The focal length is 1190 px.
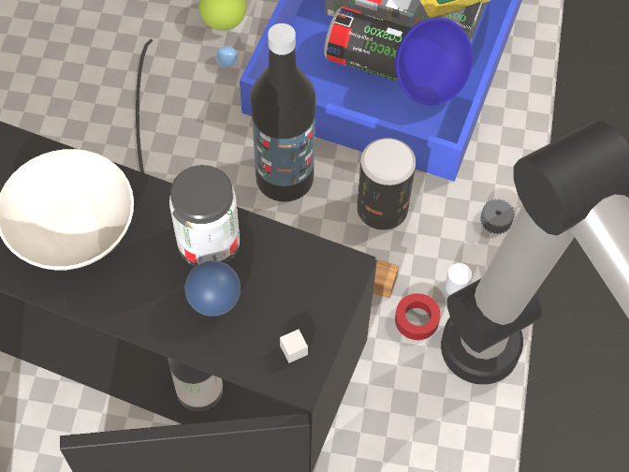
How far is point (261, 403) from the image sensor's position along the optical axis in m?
1.410

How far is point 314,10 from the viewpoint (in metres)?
1.688

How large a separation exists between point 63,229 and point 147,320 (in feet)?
0.465

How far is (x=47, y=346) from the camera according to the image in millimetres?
1441

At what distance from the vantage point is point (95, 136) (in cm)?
158.9

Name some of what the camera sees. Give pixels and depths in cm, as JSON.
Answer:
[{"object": "bowl", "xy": [65, 209], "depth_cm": 128.5}, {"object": "gear", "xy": [497, 216], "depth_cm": 151.5}]

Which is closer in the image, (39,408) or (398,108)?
(39,408)

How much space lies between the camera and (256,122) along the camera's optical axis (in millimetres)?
1410

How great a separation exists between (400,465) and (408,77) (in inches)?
20.31

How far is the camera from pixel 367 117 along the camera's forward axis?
1.518m

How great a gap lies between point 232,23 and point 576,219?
2.527 feet

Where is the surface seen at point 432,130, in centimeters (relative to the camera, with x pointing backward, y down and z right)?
(-159.6, -14.1, 15.8)

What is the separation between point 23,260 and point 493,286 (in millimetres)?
495

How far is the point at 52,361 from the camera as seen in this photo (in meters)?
1.431

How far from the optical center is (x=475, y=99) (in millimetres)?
1533

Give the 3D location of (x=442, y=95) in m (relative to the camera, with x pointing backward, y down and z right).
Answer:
(-1.592, -0.188, 0.170)
